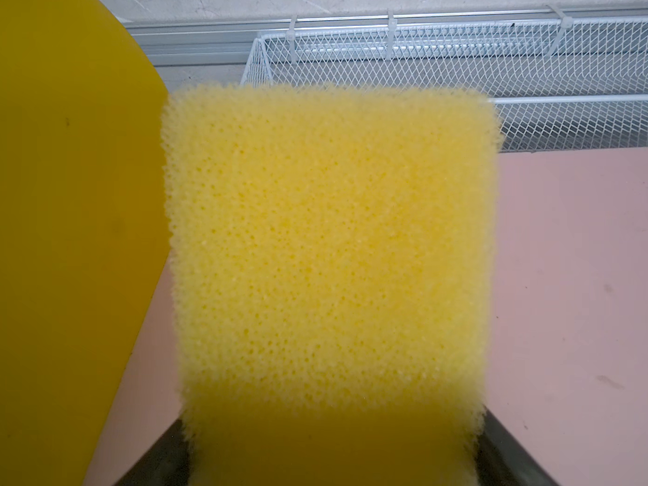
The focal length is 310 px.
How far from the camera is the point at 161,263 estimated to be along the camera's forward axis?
0.159 meters

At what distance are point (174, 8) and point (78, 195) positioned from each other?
286mm

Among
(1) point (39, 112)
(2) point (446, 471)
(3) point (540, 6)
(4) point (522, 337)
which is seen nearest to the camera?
(2) point (446, 471)

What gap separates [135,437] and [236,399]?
3.07 inches

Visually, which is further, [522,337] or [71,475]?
[522,337]

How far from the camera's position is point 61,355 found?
0.102m

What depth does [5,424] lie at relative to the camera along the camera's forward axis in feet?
0.282

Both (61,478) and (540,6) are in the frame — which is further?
(540,6)

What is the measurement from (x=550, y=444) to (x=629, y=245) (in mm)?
103

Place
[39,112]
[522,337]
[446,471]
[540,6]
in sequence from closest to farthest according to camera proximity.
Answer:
1. [446,471]
2. [39,112]
3. [522,337]
4. [540,6]

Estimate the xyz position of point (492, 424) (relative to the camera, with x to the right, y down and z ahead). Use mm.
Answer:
(40, 39, 74)

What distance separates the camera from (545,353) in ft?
0.405

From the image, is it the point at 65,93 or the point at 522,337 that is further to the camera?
the point at 522,337

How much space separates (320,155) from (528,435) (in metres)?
0.116

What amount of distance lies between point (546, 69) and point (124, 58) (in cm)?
36.0

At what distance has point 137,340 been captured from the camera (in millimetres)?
139

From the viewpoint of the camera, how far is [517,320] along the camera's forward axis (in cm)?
13.2

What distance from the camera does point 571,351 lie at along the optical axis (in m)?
0.123

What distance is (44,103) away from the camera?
0.314 feet

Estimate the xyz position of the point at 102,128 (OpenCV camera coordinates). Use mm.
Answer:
(-84, -41, 119)

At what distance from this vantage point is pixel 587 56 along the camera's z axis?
0.931 feet

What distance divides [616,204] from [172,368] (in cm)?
23.0

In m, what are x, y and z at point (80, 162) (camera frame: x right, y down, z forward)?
(-0.084, -0.026, 0.109)
